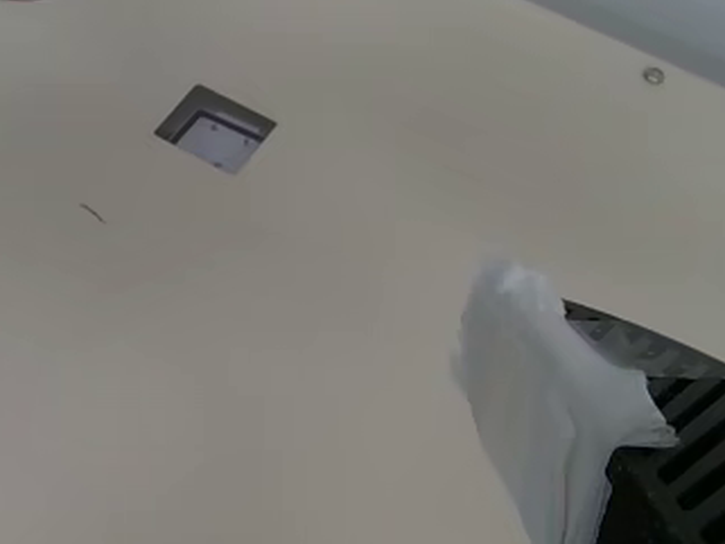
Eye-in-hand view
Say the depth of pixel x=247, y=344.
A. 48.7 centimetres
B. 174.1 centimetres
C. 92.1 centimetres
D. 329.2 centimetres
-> A.
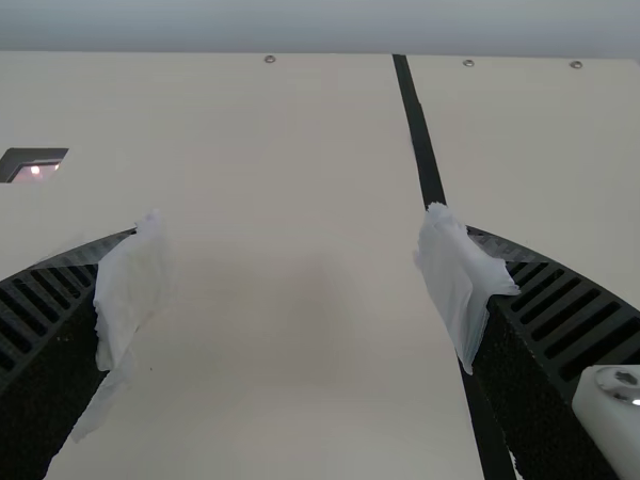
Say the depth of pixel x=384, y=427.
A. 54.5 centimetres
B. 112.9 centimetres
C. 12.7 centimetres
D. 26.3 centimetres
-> D.
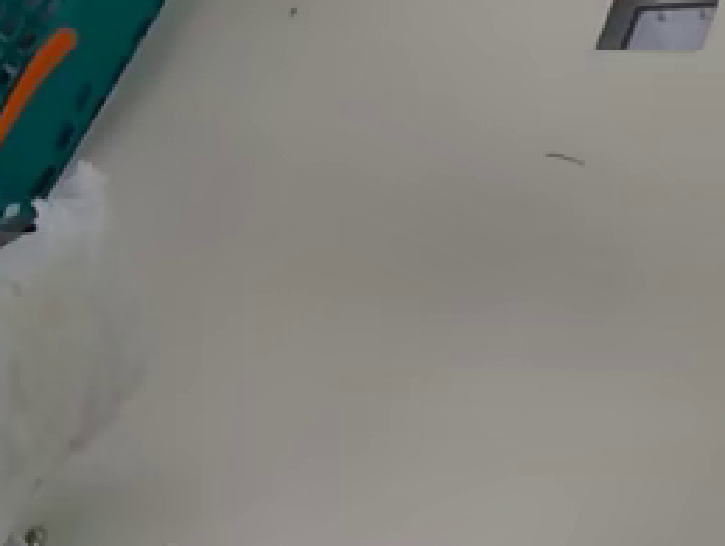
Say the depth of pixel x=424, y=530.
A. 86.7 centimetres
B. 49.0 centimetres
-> B.
